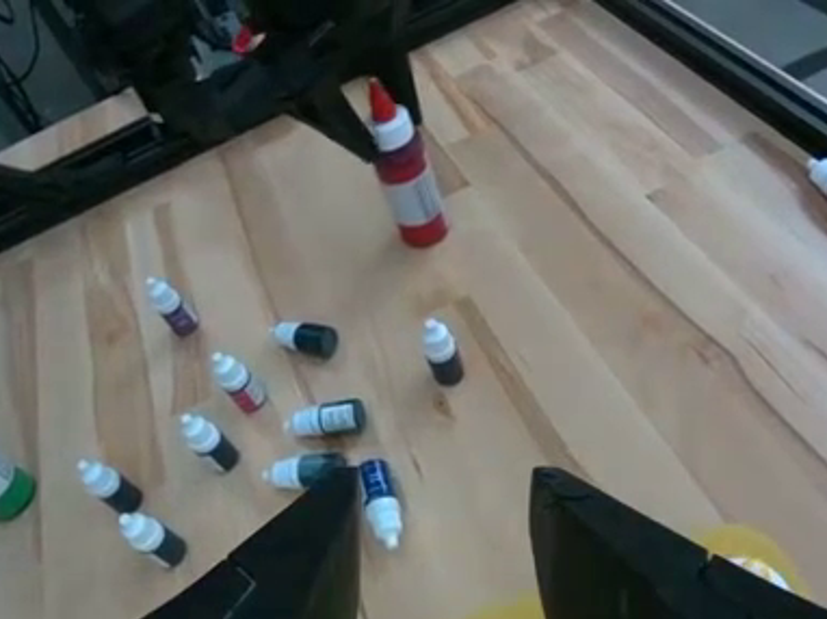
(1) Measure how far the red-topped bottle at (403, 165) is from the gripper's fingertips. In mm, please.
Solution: It measures 358 millimetres.
